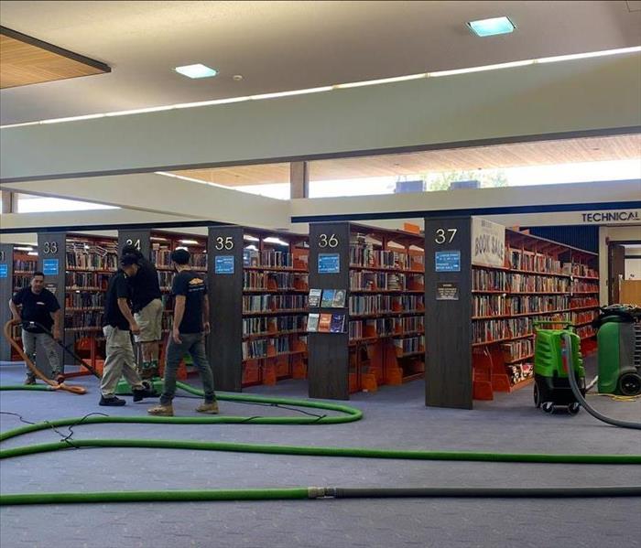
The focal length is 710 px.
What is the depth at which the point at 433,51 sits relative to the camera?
15.7 ft

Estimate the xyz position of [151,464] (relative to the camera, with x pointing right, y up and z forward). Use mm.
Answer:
(-1313, -1480, 5527)

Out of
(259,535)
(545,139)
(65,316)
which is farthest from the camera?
(65,316)

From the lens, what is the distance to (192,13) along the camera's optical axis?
3.91 metres

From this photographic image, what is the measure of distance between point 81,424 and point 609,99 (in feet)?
18.6

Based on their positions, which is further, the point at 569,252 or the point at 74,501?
the point at 569,252

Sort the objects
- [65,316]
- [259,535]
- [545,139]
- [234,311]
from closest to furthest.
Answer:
[259,535] < [545,139] < [234,311] < [65,316]

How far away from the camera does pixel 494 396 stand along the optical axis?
30.5 ft

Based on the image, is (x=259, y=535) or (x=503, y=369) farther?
(x=503, y=369)

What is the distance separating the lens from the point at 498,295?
10312 millimetres

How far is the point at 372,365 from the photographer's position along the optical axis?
34.7 ft

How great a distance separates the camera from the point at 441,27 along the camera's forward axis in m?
4.31

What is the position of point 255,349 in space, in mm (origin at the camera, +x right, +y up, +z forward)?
(-926, -1062, 10055)

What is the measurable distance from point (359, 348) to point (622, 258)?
1254cm

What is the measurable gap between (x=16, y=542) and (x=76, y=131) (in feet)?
16.6

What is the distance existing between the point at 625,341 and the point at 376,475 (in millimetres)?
5465

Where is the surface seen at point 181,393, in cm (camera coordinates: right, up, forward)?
(-181, -156, 926)

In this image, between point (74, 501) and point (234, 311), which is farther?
point (234, 311)

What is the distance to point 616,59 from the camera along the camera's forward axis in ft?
18.2

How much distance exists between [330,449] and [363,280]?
173 inches

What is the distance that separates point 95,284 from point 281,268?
3321 mm

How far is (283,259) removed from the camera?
11195mm

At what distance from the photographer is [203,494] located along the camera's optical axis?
15.0 feet
